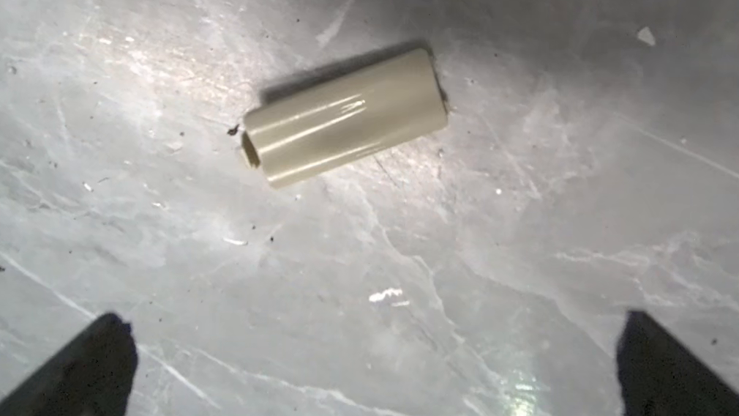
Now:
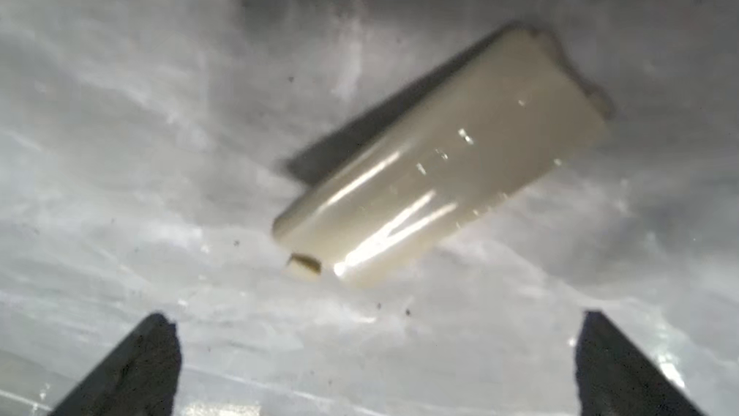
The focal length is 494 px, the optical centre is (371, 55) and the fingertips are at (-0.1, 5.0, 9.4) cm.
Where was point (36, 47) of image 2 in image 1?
out of view
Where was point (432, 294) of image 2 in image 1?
[297, 224]
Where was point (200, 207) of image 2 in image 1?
[176, 92]
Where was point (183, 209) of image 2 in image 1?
[161, 91]
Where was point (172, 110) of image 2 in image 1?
[212, 12]
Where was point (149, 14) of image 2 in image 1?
out of view
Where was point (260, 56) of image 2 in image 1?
[288, 0]
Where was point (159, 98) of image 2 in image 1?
[210, 1]
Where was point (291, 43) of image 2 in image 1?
[309, 0]
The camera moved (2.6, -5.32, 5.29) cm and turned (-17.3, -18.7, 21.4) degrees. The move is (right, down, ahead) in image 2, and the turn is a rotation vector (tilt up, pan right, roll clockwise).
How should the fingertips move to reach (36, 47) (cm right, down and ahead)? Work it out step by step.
Match in image 1: out of view, so can't triangulate
Depth ≈ 8.2 cm
Right of the camera = (x − centre x) × depth / focal length = (36 − 371) × 8.2 / 494 = -5.6 cm
Down from the camera = (y − centre y) × depth / focal length = (47 − 55) × 8.2 / 494 = -0.1 cm
Offset = (right, down, depth) − fingertips = (-5.6, -0.1, 8.2) − (-0.1, 5.0, 9.4) = (-5.5, -5.1, -1.2) cm
Would the fingertips close on that exact spot? no
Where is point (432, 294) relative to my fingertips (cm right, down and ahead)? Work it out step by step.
Match in image 1: (297, 224)
Lens distortion: small
With the camera's turn undone = (297, 224) rotated by (17.3, 18.7, -21.4) degrees = (494, 57)
Parallax in y = 57 − 294 = -237 px
Pixels from centre = 57 − 55 = 2 px
Depth = (focal length × move down − pixels from centre × move ahead) / parallax = (494 × (-5.32) − 2 × 5.29) / (-237) = (-2628.08 − 10.58) / (-237) = -2638.66 / (-237) = 11.1 cm
Right of the camera ≈ 1.4 cm
Down from the camera ≈ 5.1 cm
Offset = (right, down, depth) − fingertips = (1.4, 5.1, 11.1) − (-0.1, 5.0, 9.4) = (1.5, 0.1, 1.7) cm
Would the fingertips close on that exact spot? maybe
